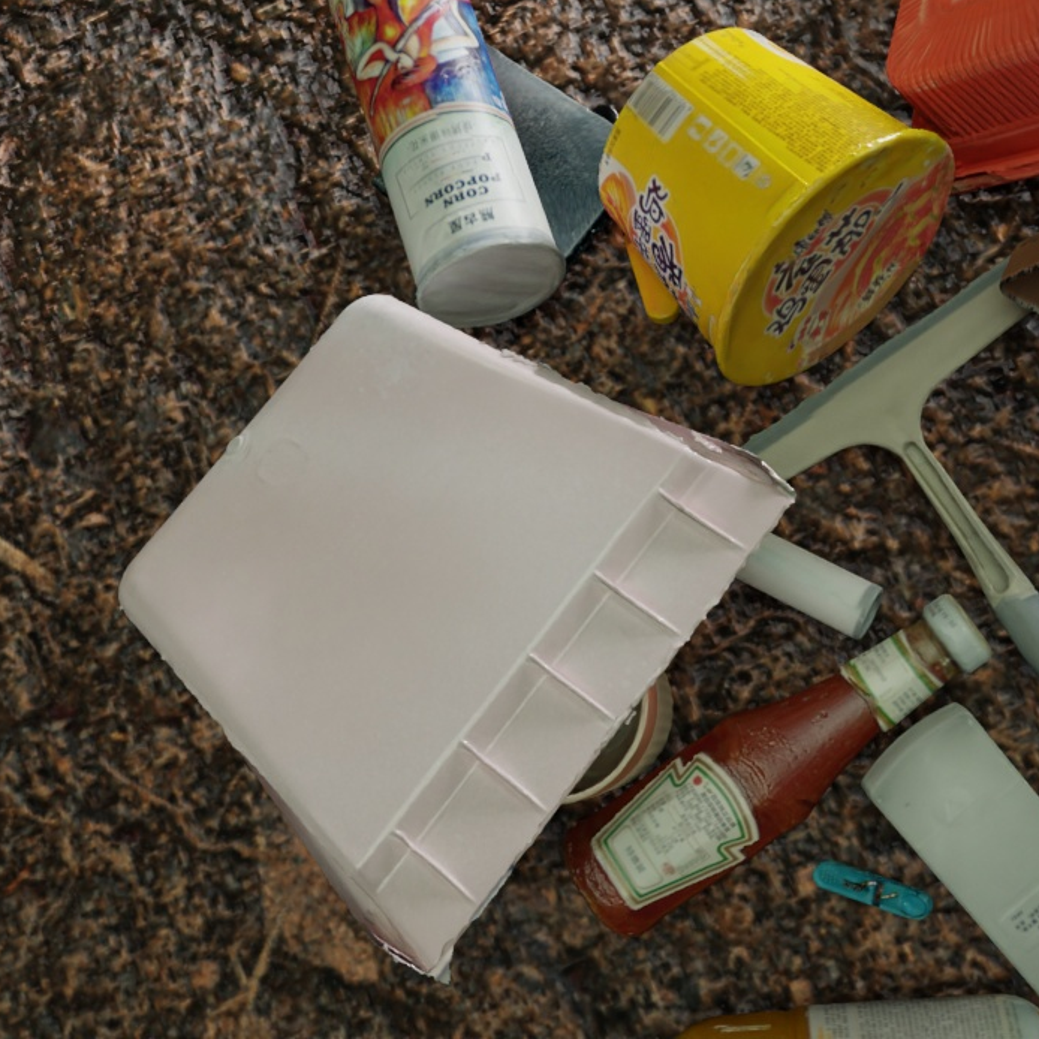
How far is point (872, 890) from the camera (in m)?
0.609
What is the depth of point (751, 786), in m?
0.574
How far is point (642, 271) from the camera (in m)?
0.684
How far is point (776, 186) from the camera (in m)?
0.571
